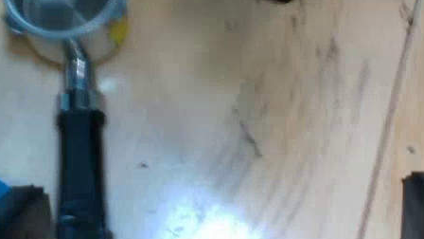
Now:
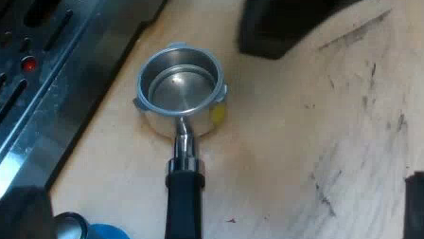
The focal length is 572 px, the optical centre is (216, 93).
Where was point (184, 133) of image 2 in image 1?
[76, 56]
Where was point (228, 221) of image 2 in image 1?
[138, 166]
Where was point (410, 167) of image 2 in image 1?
[340, 101]
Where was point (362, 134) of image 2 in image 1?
[290, 61]
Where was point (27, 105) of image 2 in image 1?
out of view
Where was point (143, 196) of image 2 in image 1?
[26, 136]
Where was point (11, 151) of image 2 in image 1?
out of view
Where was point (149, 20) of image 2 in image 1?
out of view
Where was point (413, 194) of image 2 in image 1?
on the gripper
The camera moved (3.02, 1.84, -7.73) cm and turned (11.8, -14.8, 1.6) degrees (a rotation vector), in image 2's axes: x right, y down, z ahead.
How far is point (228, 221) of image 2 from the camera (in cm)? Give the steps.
In image 1: (138, 166)
Lens distortion: small
With the camera's turn undone = (138, 166) rotated by (-11.8, 14.8, -1.6) degrees = (291, 291)
Disparity in y = 291 - 221 = 70 px
Pixels from centre = 291 - 93 = 198 px
Depth = (focal length * move down - pixels from centre * move ahead) / disparity = (572 * 1.84 - 198 * (-7.73)) / 70 = (1052.48 - (-1530.54)) / 70 = 2583.02 / 70 = 36.9 cm
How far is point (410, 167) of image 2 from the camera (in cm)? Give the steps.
In image 1: (340, 101)
Lens distortion: small
With the camera's turn undone = (340, 101) rotated by (-11.8, 14.8, -1.6) degrees = (516, 222)
Disparity in x = 516 - 410 = 106 px
Pixels from centre = 516 - 216 = 300 px
Depth = (focal length * move right - pixels from centre * move ahead) / disparity = (572 * 3.02 - 300 * (-7.73)) / 106 = (1727.44 - (-2319)) / 106 = 4046.44 / 106 = 38.2 cm
